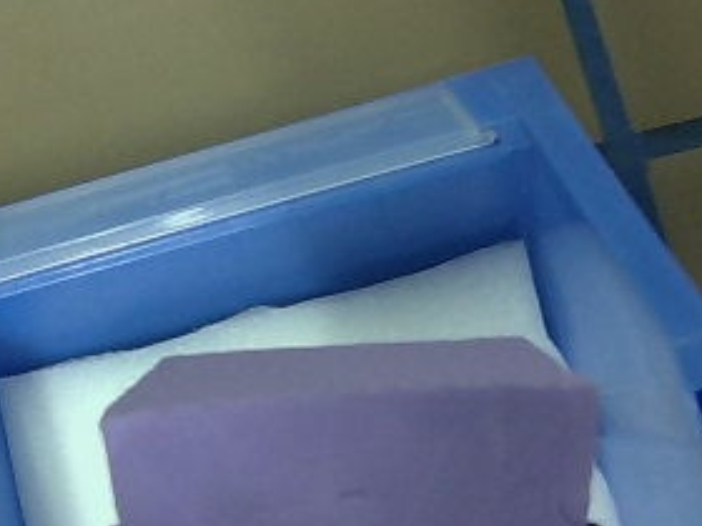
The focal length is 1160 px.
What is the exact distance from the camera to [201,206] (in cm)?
32.7

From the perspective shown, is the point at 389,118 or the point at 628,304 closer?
the point at 628,304

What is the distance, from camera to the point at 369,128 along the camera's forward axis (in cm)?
34.0

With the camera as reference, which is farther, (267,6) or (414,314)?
(267,6)

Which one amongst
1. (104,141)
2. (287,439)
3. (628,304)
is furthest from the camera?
(104,141)

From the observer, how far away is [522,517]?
5.59 inches

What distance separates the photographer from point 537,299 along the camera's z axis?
1.182ft

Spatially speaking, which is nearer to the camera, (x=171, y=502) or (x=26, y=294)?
(x=171, y=502)

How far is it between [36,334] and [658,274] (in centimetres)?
18.2

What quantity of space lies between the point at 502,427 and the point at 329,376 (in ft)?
0.071

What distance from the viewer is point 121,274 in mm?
331

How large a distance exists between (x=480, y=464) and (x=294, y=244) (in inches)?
8.03

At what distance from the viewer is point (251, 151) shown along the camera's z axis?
34.2cm

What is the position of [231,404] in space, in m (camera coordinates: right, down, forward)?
(-0.014, 0.017, 0.139)

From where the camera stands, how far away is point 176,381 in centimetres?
14.9

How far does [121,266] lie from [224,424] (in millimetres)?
197

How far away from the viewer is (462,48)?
40.3 cm

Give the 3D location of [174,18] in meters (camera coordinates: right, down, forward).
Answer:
(-0.063, -0.088, 0.407)

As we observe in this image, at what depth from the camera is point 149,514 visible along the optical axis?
0.465 feet

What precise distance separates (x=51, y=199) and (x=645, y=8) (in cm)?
21.2

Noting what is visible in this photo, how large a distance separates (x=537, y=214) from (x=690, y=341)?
0.302 feet

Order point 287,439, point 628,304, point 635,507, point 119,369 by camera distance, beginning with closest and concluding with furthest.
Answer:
point 287,439, point 628,304, point 635,507, point 119,369

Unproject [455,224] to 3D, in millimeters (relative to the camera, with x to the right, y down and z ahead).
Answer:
(31, -12, 351)
